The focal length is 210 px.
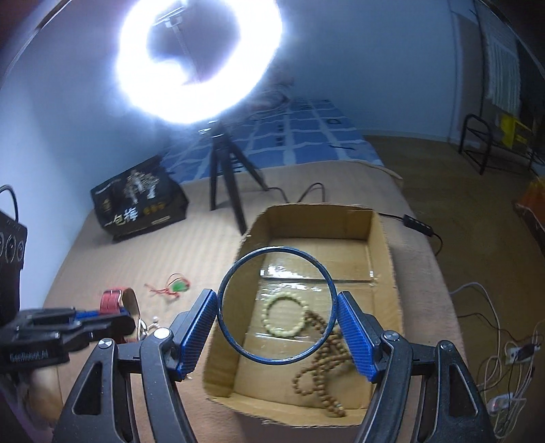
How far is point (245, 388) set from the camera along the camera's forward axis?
0.626ft

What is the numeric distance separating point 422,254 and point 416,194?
0.792 metres

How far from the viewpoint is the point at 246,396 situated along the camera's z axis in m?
0.184

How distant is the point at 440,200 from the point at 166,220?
1159 millimetres

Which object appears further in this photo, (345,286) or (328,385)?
(345,286)

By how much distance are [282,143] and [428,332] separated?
2.219 feet

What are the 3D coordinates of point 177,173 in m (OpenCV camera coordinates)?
(-0.337, -0.224, 0.659)

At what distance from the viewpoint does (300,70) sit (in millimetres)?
1112

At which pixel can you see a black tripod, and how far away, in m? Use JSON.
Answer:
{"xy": [226, 180], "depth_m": 0.345}

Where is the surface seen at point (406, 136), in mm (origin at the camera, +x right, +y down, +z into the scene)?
(1107, -843, 1347)

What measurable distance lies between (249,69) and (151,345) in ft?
0.987

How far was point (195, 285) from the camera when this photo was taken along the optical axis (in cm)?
31.1

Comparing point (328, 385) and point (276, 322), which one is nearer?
point (328, 385)

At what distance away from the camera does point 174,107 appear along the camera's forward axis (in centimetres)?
25.4

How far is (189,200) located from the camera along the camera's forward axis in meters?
0.495

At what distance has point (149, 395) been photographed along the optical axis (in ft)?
0.139

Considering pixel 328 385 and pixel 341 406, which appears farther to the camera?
pixel 328 385

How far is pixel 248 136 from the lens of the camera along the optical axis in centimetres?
79.1
